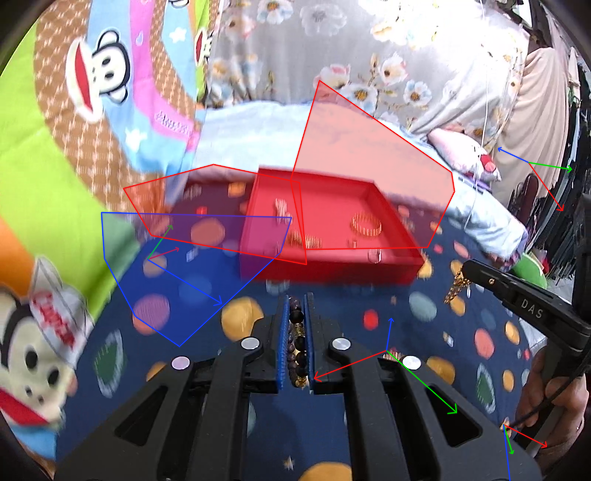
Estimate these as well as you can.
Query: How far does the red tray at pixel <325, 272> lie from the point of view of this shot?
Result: Depth: 26.8 cm.
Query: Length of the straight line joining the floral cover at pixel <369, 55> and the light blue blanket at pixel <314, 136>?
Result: approx 64.9 cm
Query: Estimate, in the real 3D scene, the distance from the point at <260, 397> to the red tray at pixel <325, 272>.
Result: They're about 15.9 cm apart.
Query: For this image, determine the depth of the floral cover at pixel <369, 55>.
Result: Close to 80.3 cm.
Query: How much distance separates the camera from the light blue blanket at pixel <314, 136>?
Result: Maybe 70.4 cm.
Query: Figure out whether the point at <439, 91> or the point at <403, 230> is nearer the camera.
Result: The point at <403, 230> is nearer the lens.
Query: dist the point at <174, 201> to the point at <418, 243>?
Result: It comes to 47.2 cm.
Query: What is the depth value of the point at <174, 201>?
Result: Approximately 38.6 cm.
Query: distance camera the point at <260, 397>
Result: I'd estimate 17.0 cm.
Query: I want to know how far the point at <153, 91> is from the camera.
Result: Estimated at 41.5 cm.
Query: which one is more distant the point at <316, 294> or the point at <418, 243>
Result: The more distant is the point at <418, 243>.
